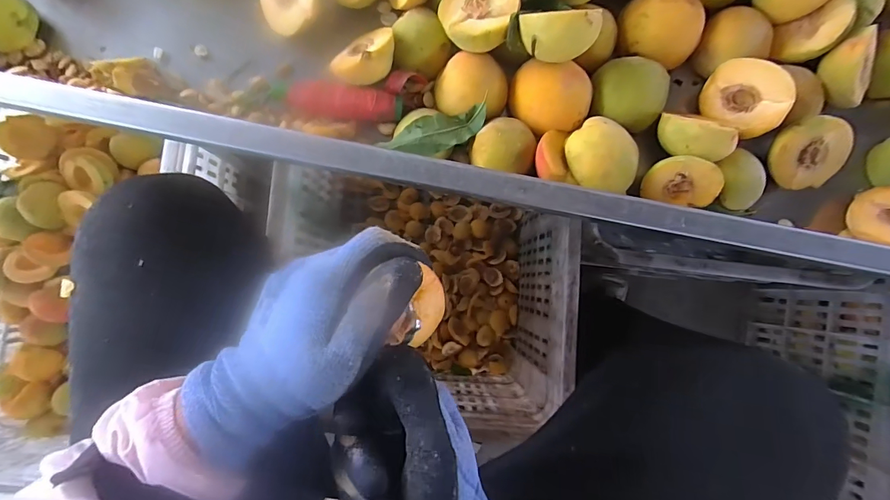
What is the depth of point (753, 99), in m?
0.327
